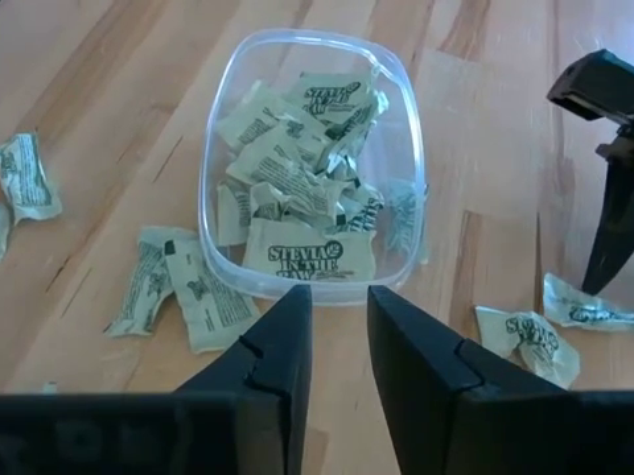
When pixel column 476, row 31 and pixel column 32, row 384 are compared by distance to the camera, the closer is pixel column 32, row 384.
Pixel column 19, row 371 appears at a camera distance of 0.18 meters.
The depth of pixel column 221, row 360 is 0.07 meters.
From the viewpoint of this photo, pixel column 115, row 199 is 0.22 meters away.
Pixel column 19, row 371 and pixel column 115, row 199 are 0.09 meters apart.
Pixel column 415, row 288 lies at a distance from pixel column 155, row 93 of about 0.19 meters.
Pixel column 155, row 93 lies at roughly 0.25 meters from the camera.
